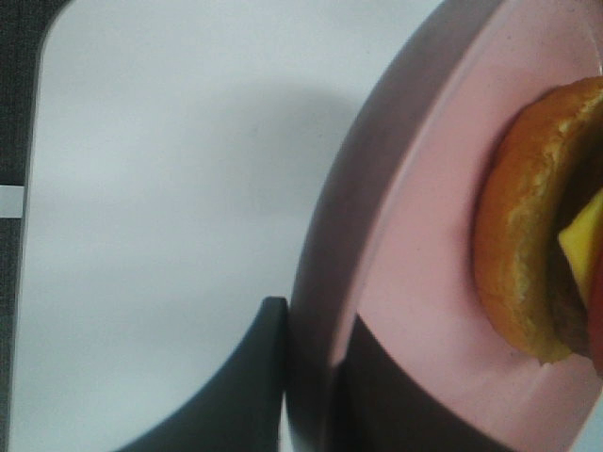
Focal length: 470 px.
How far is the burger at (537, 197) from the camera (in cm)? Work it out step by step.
Real span: about 8.7 cm
Endpoints: (537, 101), (537, 358)
Span in pixels = 358 - 101 = 257 px
Depth = focal length * real span / span in pixels = 470 * 8.7 / 257 = 15.9 cm
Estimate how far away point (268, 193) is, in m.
0.302
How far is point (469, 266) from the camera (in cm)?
16.9
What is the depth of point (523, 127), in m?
0.158
